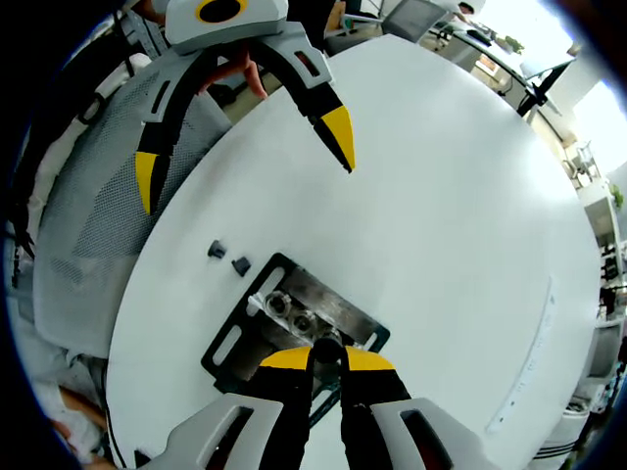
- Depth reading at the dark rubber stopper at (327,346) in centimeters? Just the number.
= 11.8
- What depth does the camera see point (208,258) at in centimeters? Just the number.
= 19.8
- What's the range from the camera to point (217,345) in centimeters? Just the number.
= 17.8
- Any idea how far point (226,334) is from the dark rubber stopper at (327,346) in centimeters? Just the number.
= 12.0
